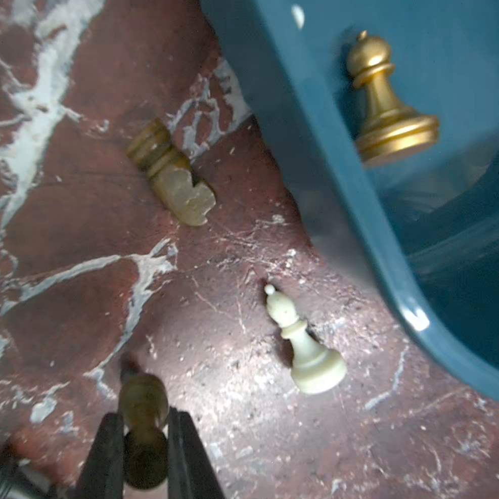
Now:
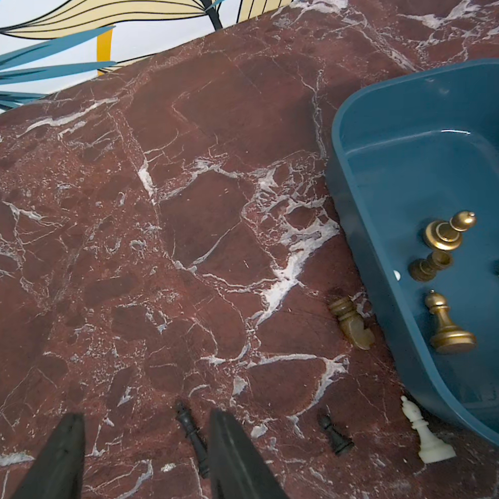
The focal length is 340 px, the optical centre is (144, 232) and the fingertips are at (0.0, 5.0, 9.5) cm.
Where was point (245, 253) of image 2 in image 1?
out of view
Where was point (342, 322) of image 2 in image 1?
[155, 179]
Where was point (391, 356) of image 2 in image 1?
[253, 214]
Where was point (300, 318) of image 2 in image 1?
[81, 190]
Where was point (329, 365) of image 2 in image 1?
[144, 265]
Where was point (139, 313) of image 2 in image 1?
out of view
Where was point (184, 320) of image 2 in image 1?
out of view
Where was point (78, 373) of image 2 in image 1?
out of view
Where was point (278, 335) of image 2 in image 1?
[46, 237]
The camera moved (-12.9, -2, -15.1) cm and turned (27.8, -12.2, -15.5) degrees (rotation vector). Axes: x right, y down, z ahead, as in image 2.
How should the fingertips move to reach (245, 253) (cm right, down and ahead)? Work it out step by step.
Match in image 1: out of view, so can't triangulate
Depth ≈ 31.0 cm
Right of the camera = (x - centre x) * depth / focal length = (245 - 144) * 31.0 / 340 = 9.2 cm
Down from the camera = (y - centre y) * depth / focal length = (253 - 232) * 31.0 / 340 = 1.9 cm
Offset = (right, down, depth) - fingertips = (9.2, 1.9, 31.0) - (0.0, 5.0, 9.5) = (9.2, -3.1, 21.5) cm
Would closing now pinch that exact spot? no
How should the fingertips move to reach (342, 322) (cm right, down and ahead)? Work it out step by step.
Match in image 1: (155, 179)
Lens distortion: small
Corrected for the turn = (155, 179) rotated by (-27.8, 12.2, 15.5) degrees = (223, 364)
Disparity in x = 223 - 342 = -119 px
Pixels from centre = 223 - 144 = 79 px
Depth = (focal length * move right - pixels from centre * move ahead) / disparity = (340 * (-12.9) - 79 * (-15.1)) / (-119) = (-4386 - (-1192.9)) / (-119) = -3193.1 / (-119) = 26.8 cm
Right of the camera ≈ 15.6 cm
Down from the camera ≈ 6.7 cm
Offset = (right, down, depth) - fingertips = (15.6, 6.7, 26.8) - (0.0, 5.0, 9.5) = (15.6, 1.7, 17.3) cm
Would closing now pinch that exact spot? no
